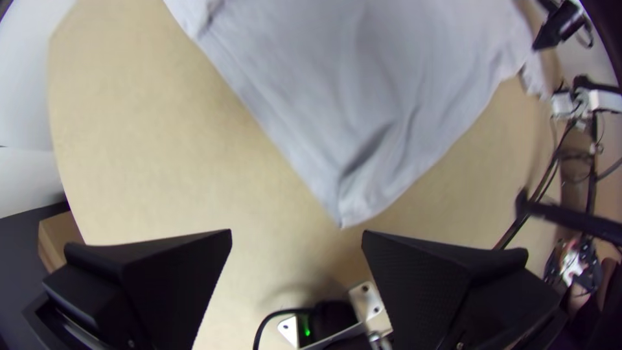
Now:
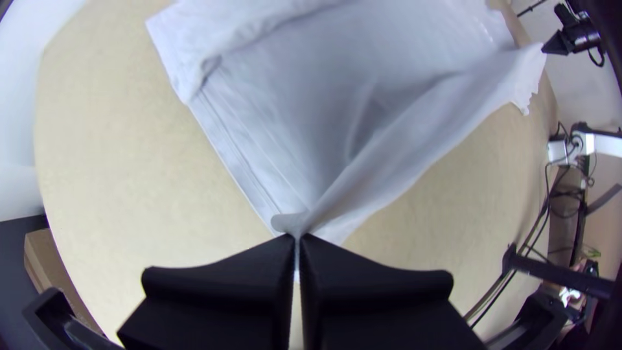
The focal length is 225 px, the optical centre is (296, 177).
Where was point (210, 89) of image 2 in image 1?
[216, 27]
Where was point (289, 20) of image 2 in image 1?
out of view
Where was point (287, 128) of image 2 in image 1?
[287, 52]
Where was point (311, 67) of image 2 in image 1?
[306, 5]
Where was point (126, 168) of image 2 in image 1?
[138, 104]
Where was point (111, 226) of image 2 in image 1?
[121, 163]
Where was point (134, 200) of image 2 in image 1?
[144, 132]
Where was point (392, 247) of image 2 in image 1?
[400, 166]
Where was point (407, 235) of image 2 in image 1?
[414, 154]
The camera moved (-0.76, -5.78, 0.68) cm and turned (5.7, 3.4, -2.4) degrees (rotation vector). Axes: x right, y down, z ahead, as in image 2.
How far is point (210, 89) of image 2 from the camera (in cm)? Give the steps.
In image 1: (216, 27)
Lens distortion: too large to triangulate
Estimated depth ≈ 18.7 cm
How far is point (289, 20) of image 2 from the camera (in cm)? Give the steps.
In image 1: out of view, so can't triangulate
Estimated depth ≈ 19.7 cm
